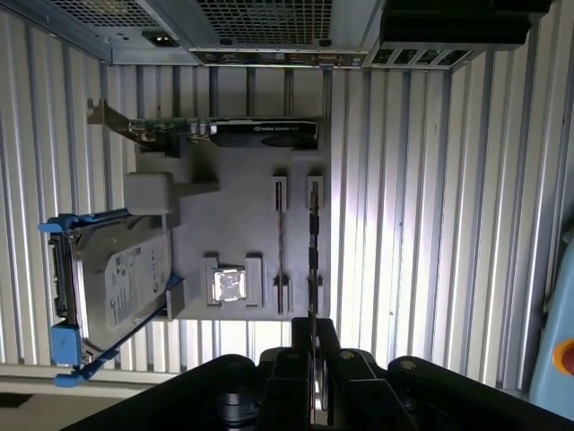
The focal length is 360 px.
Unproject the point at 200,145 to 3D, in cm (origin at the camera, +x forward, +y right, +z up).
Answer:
(36.4, -9.0, 7.5)

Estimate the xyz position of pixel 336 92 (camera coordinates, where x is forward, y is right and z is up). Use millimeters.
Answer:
(354, 49, 126)

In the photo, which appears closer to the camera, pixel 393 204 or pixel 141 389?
pixel 393 204

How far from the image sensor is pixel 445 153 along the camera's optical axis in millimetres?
359

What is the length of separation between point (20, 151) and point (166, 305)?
23.3cm

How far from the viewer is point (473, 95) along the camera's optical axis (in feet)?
1.14

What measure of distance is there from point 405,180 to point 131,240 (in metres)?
0.27

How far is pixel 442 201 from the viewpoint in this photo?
36.6 centimetres

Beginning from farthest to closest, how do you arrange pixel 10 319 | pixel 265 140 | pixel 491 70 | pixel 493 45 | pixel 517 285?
pixel 10 319 → pixel 517 285 → pixel 491 70 → pixel 265 140 → pixel 493 45

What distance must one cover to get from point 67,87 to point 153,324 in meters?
0.27

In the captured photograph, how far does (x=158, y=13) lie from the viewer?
9.40 inches

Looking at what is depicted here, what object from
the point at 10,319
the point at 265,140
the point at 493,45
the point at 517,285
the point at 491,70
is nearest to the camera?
the point at 493,45

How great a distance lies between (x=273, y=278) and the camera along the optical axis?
380 mm

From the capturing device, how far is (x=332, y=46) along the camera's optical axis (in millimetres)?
292

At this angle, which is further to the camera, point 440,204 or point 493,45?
point 440,204

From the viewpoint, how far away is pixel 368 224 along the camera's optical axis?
37.3 cm

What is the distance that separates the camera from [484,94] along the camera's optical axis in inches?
13.71

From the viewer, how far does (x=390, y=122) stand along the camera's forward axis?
1.168ft

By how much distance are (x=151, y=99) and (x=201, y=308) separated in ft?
0.75

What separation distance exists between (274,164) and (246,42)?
117 millimetres

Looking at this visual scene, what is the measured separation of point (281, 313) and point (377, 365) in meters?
0.28

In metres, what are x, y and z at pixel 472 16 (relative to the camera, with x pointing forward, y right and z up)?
(0.207, 0.109, 0.120)

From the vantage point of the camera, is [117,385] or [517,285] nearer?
[517,285]
